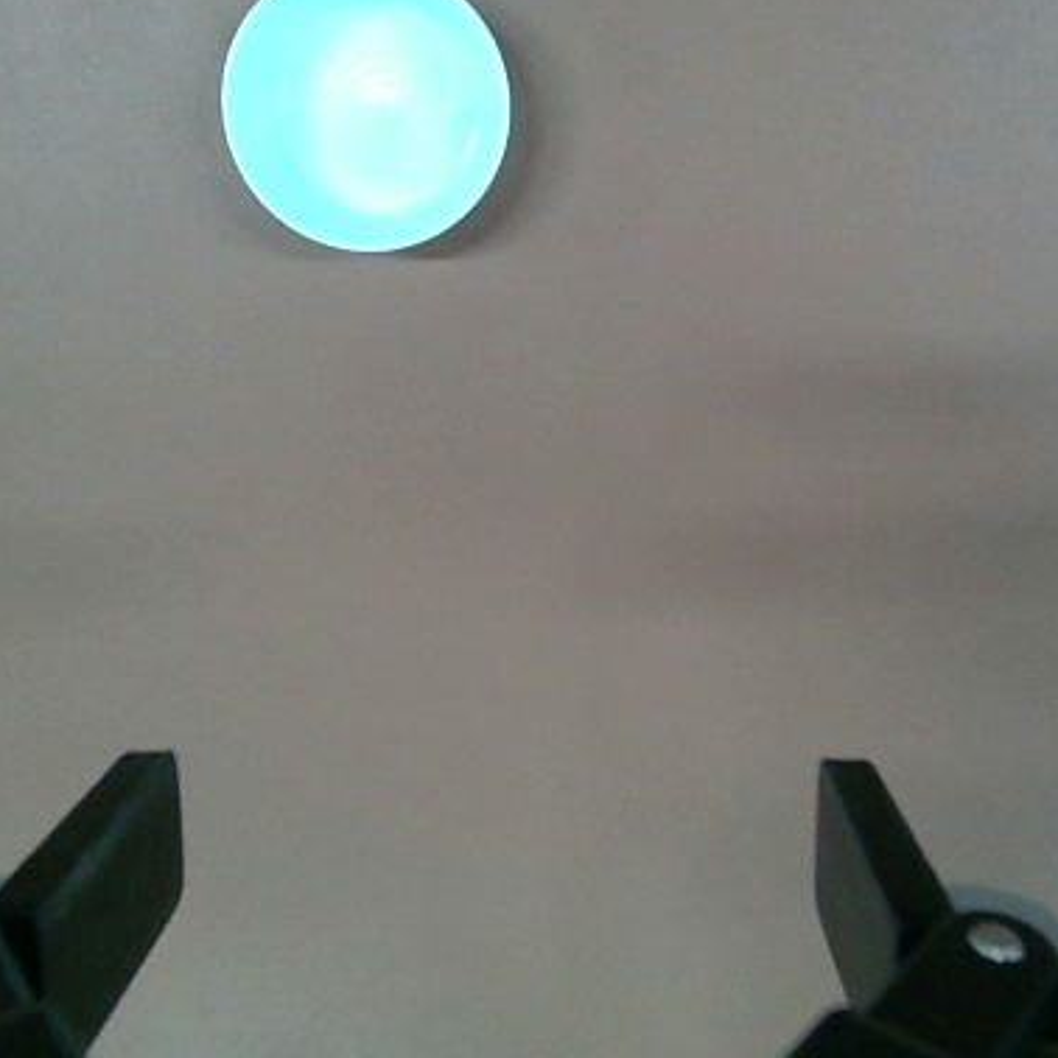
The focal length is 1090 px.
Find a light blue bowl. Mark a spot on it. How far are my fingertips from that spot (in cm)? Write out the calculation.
Where the fingertips would meet: at (509, 785), depth ≈ 16.4 cm
Light blue bowl: at (365, 93), depth ≈ 48.4 cm
Forward = object depth - fingertip depth = 48.4 - 16.4 = 32.0 cm
Right of the fingertips ≈ -8.6 cm
Down from the fingertips ≈ -19.3 cm
Total distance = √(forward² + right² + down²) = √(32.0² + (-8.6)² + (-19.3)²) = 38.3 cm
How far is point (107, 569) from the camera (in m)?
0.532
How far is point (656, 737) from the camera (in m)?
0.553
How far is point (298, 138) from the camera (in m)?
0.481
